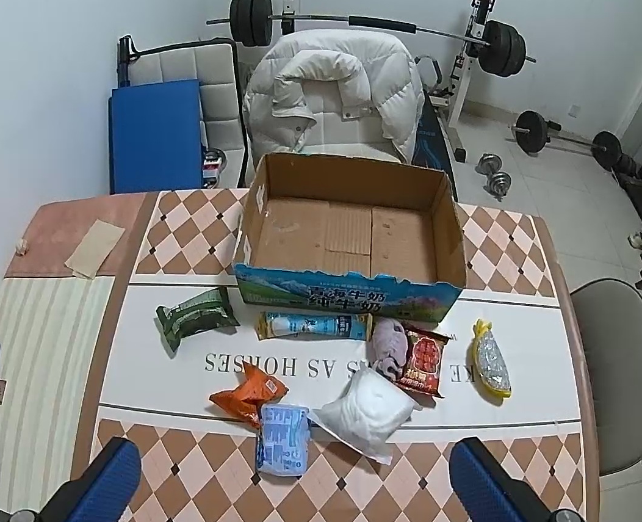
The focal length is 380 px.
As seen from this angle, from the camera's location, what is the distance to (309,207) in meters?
0.705

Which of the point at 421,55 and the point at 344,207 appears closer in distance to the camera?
the point at 344,207

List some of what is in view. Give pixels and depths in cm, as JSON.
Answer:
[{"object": "white jacket", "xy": [356, 90], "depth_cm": 113.0}, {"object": "barbell rack", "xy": [378, 25], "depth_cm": 161.4}, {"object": "table", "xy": [353, 513], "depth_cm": 41.3}]

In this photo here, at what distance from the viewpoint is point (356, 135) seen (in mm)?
1275

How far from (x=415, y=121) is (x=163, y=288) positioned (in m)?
1.004

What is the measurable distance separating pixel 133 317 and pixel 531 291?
0.722 meters

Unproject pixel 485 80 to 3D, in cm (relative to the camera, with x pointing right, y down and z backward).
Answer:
(106.9, -121.9, -208.4)

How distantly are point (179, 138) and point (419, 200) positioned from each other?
0.772m

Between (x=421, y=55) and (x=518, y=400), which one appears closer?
(x=518, y=400)

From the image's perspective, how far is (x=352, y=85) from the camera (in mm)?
1116

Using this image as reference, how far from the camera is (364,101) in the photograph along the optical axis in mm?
1167

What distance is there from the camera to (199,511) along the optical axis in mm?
400

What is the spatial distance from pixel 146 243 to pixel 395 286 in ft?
1.503

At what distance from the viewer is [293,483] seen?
43.3cm

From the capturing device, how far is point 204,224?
0.683m

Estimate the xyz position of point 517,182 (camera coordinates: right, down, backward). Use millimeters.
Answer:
(1124, -493, -1926)

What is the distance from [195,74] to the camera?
107.4cm

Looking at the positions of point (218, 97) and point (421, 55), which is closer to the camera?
point (218, 97)
